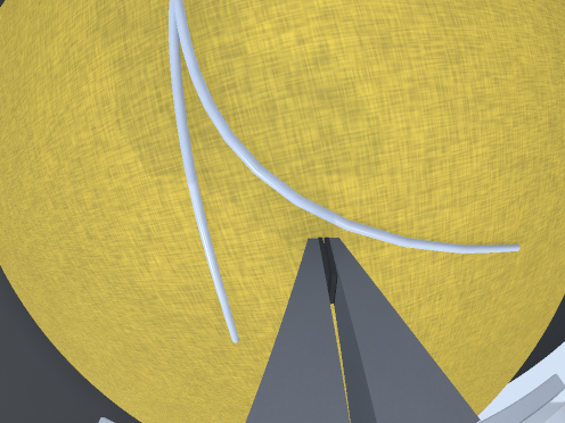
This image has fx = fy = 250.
Question: How far must the end effector travel sideways and vertically to aim directly at the point at (114, 220) in centimetres?
Answer: 12.1 left, 0.8 up

Question: To get my fingers lined up with the point at (111, 59), which way and how far do I move sideways in centimetres?
Answer: 11.0 left

Question: Checking: how far is the point at (114, 220) from my camera right now in centimetres? Number only.
Answer: 12.0

Question: how much do we translate the arm in the plane perpendicular to the gripper's axis to target the point at (52, 150)
(Unit: centimetres)
Answer: 17.5 left, 5.2 up

